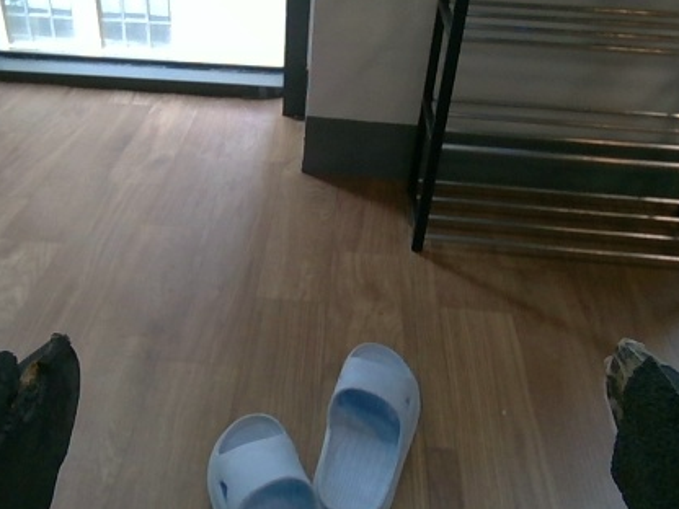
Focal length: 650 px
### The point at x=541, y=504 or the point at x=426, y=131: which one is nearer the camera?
It looks like the point at x=541, y=504 is nearer.

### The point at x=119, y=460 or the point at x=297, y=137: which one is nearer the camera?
It looks like the point at x=119, y=460 is nearer.

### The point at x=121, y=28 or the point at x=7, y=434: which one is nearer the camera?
It looks like the point at x=7, y=434 is nearer.

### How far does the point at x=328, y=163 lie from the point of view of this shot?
The camera is 112.0 centimeters from the point at x=328, y=163.

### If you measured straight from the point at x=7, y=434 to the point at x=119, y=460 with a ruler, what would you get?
Roughly 62.9 centimeters in a straight line.

